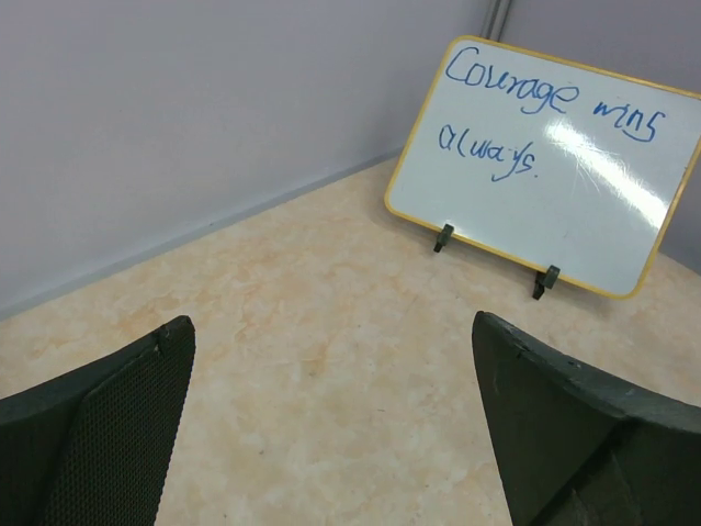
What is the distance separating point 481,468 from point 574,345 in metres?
0.214

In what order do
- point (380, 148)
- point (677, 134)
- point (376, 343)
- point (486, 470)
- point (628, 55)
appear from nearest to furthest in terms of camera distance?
point (486, 470), point (376, 343), point (677, 134), point (628, 55), point (380, 148)

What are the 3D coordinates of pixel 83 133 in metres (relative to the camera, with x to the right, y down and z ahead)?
(-0.289, -0.140, 0.499)

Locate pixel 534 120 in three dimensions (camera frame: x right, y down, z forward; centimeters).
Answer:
(25.0, -19.4, 65.1)

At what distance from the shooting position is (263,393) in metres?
0.497

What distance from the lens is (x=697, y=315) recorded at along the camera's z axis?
0.646 meters

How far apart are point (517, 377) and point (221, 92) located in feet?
1.844

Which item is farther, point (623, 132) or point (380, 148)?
point (380, 148)

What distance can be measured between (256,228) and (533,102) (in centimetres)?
42.2

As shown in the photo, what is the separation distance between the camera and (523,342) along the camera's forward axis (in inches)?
4.58

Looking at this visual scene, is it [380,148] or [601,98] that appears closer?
[601,98]

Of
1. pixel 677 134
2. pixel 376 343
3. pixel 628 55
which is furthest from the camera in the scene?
pixel 628 55

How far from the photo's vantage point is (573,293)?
2.137 feet

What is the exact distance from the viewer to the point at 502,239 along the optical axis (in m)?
0.645

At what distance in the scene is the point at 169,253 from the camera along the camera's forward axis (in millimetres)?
626

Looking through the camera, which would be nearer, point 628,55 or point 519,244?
point 519,244

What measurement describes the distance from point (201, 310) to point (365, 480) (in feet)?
0.890

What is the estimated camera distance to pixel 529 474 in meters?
0.107

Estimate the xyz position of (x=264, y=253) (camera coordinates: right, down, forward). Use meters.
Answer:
(-0.118, -0.013, 0.644)

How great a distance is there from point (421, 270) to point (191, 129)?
1.153ft

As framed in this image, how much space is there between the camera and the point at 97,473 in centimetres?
8.5

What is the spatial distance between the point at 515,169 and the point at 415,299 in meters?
0.226

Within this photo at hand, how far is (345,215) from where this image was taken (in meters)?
0.715
